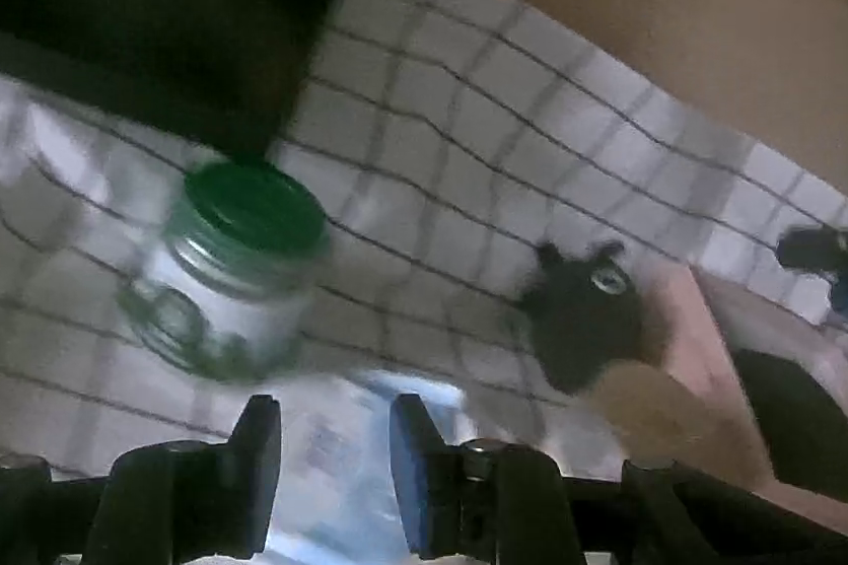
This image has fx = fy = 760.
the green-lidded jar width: 2.6 inches
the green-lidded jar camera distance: 11.6 inches
